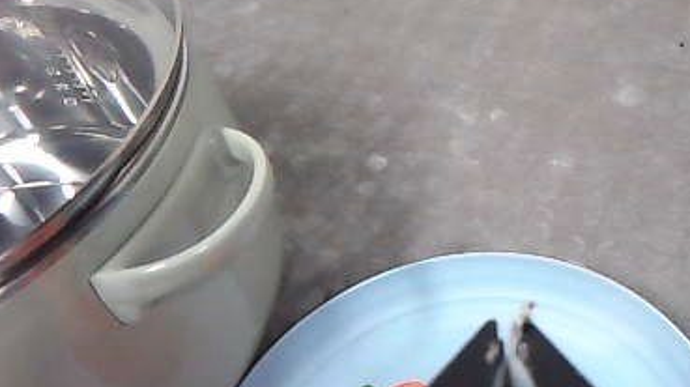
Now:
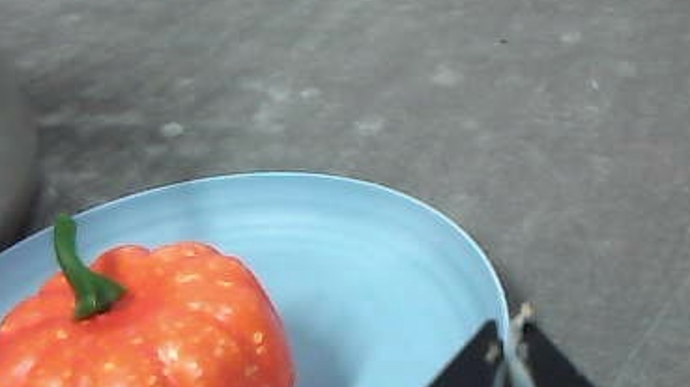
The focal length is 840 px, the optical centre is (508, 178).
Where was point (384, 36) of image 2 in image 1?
[558, 35]
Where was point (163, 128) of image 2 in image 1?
[368, 160]
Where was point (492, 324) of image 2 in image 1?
on the gripper
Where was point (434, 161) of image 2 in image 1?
[632, 212]
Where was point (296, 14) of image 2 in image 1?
[466, 2]
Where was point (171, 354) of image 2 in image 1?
out of view
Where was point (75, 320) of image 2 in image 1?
out of view
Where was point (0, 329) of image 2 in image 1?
out of view
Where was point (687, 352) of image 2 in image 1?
out of view
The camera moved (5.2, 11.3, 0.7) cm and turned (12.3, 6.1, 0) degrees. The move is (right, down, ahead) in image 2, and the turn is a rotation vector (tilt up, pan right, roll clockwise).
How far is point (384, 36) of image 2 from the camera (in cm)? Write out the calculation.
In image 1: (558, 35)
Lens distortion: small
Without the rotation = (558, 35) rotated by (-12.3, -6.1, 0) degrees = (468, 217)
Shift in y = 217 - 36 = 181 px
Pixels from centre = 217 - 178 = 39 px
Depth = (focal length · move down - pixels from centre · move ahead) / shift = (840 · 11.3 - 39 · 0.7) / 181 = (9492 - 27.3) / 181 = 9464.7 / 181 = 52.3 cm
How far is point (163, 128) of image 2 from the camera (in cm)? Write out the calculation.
In image 1: (368, 160)
Lens distortion: small
Without the rotation = (368, 160) rotated by (-12.3, -6.1, 0) degrees = (270, 344)
Shift in y = 344 - 128 = 216 px
Pixels from centre = 344 - 178 = 166 px
Depth = (focal length · move down - pixels from centre · move ahead) / shift = (840 · 11.3 - 166 · 0.7) / 216 = (9492 - 116.2) / 216 = 9375.8 / 216 = 43.4 cm
